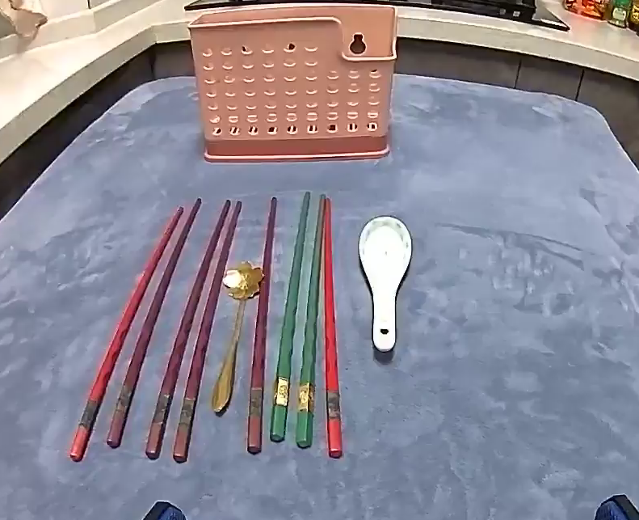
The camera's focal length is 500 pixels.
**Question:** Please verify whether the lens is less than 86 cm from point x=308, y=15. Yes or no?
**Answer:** Yes

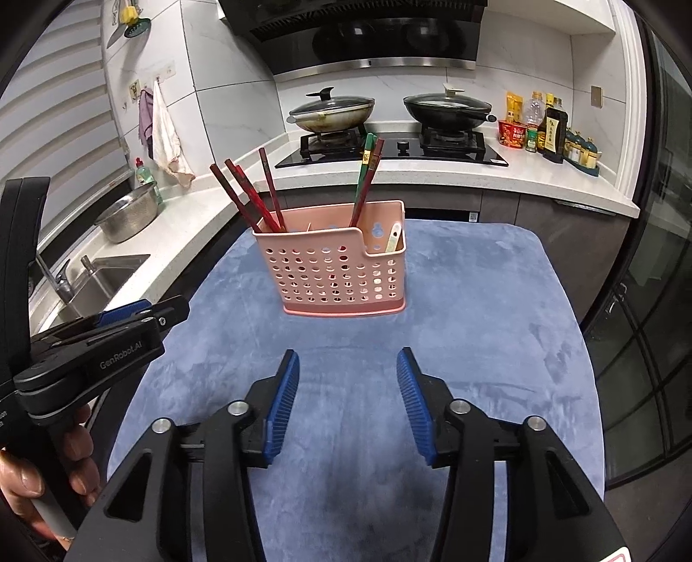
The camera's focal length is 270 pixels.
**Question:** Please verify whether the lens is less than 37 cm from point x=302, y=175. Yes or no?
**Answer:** No

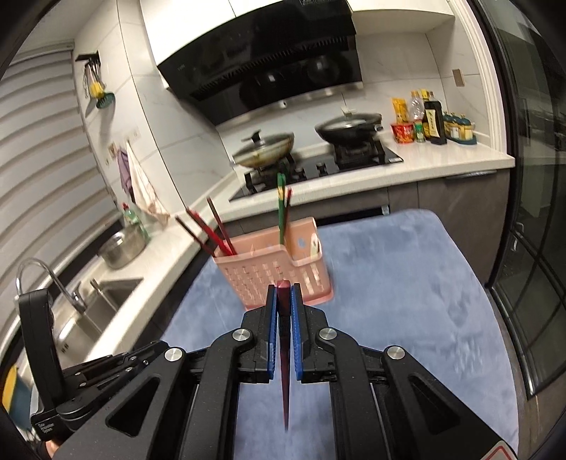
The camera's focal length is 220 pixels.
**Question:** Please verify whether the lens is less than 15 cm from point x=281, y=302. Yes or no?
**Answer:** Yes

